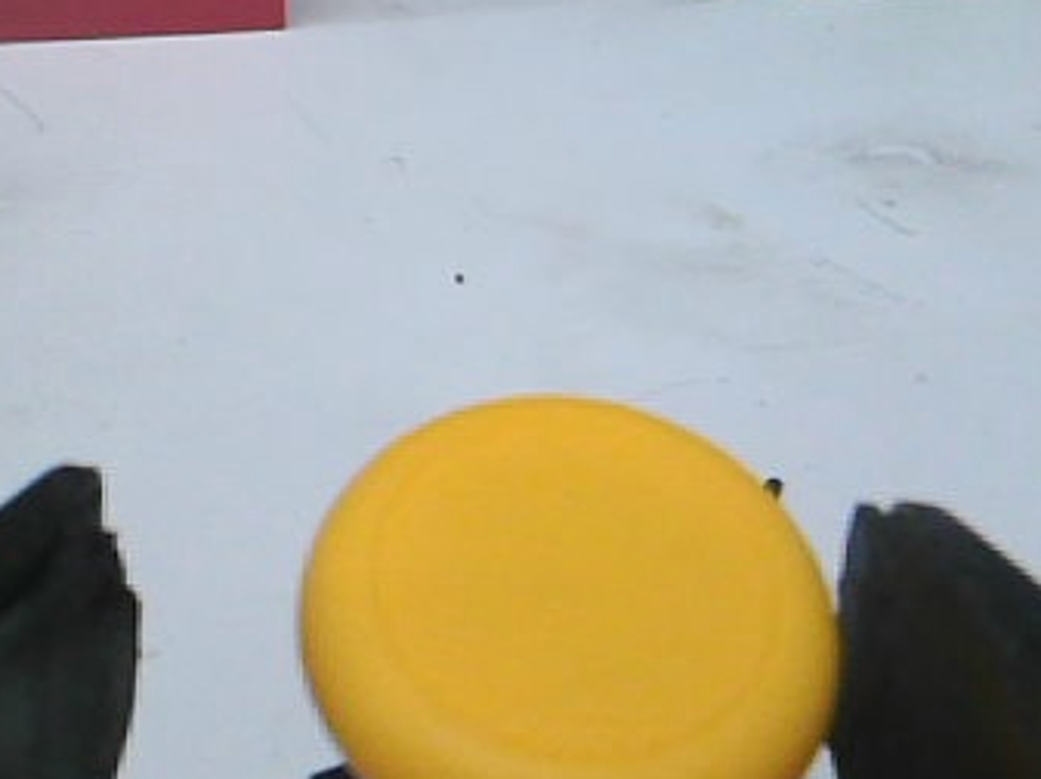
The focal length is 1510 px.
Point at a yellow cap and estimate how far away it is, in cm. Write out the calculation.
Position in the image: (569, 635)
Opposite edges: (315, 544), (826, 732)
Size in pixels = sqrt((826 - 315)**2 + (732 - 544)**2) = 544 px
Actual size ~ 3.6 cm
Distance from the camera = focal length * actual size / size in pixels = 1510 * 3.6 / 544 = 10.0 cm
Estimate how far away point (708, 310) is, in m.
0.241
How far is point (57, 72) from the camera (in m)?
0.275
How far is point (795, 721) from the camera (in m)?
0.098
